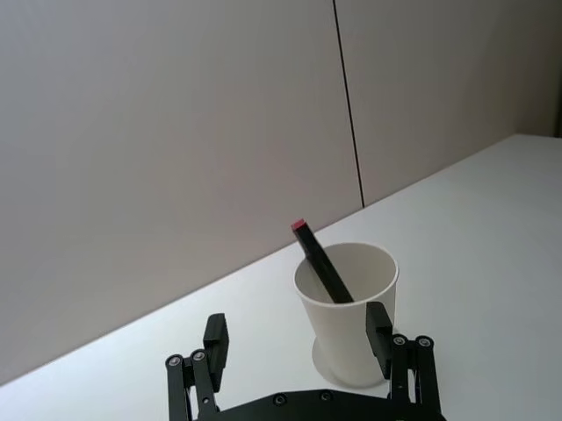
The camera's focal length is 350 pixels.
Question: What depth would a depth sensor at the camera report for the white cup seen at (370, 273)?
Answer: Roughly 321 mm

